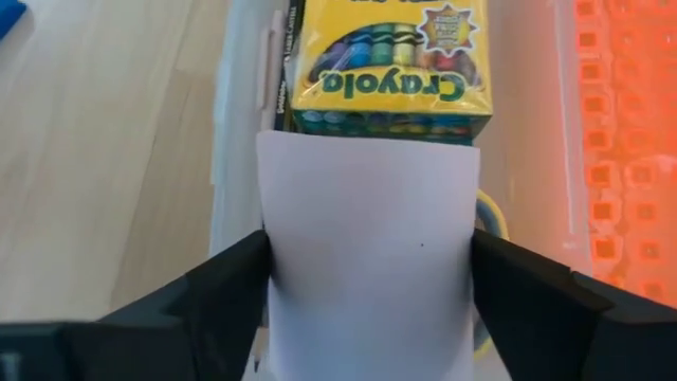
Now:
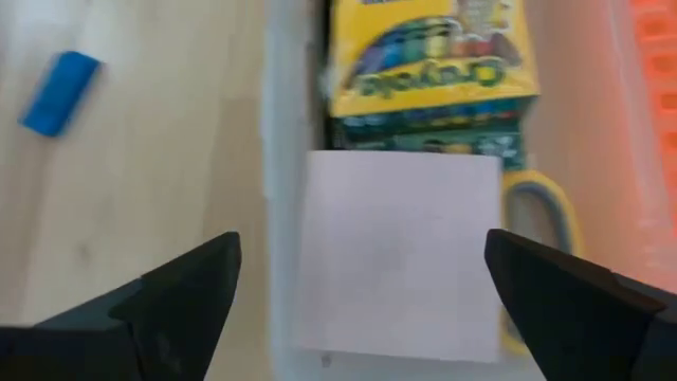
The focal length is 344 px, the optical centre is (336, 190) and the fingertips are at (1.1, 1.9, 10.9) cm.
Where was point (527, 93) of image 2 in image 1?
[482, 112]
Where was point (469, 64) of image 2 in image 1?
[431, 76]
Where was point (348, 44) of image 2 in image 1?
[315, 37]
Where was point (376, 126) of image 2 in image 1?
[334, 124]
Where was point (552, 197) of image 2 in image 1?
[492, 215]
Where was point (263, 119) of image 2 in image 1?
[217, 100]
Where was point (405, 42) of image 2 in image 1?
[373, 44]
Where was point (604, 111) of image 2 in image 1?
[545, 140]
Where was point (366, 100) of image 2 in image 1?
[328, 95]
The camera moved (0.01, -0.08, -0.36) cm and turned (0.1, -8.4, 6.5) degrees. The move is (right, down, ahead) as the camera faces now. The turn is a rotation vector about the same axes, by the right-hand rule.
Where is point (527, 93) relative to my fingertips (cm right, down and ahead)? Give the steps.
Match in image 1: (482, 112)
Lens distortion: small
Without the rotation = (482, 112) rotated by (-0.1, 8.4, -6.5) degrees = (535, 86)
Disparity in x = 535 - 527 = 8 px, too small to triangulate
Depth by eye ~ 11.3 cm
Right of the camera = (x - centre x) * depth / focal length = (527 - 336) * 11.3 / 344 = 6.3 cm
Down from the camera = (y - centre y) * depth / focal length = (93 - 190) * 11.3 / 344 = -3.2 cm
From the fingertips = (right, down, depth) - fingertips = (6.3, -3.2, 11.3) - (1.1, 1.9, 10.9) = (5.2, -5.1, 0.4) cm
If I closed now, would that point be between the fingertips? no
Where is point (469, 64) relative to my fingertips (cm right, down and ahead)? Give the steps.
Match in image 1: (431, 76)
Lens distortion: small
Without the rotation = (431, 76) rotated by (-0.1, 8.4, -6.5) degrees = (473, 57)
Disparity in y = 57 - 64 = -7 px, too small to triangulate
Depth by eye ~ 11.8 cm
Right of the camera = (x - centre x) * depth / focal length = (469 - 336) * 11.8 / 344 = 4.6 cm
Down from the camera = (y - centre y) * depth / focal length = (64 - 190) * 11.8 / 344 = -4.3 cm
From the fingertips = (right, down, depth) - fingertips = (4.6, -4.3, 11.8) - (1.1, 1.9, 10.9) = (3.5, -6.2, 0.9) cm
If I closed now, would that point be between the fingertips? no
